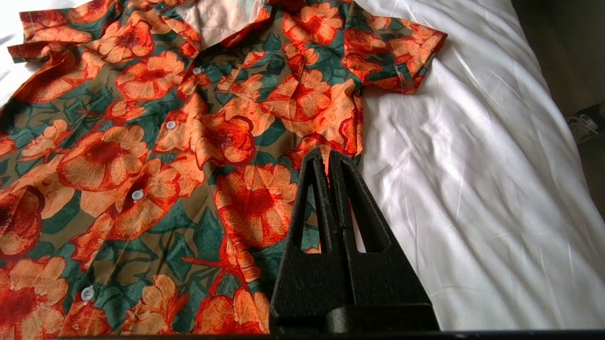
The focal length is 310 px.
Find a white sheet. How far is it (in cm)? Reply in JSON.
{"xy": [479, 191], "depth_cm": 33.5}
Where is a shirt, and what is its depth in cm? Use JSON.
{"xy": [185, 93], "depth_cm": 42.5}
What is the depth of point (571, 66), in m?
1.186
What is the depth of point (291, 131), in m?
0.385
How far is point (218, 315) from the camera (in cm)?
28.3
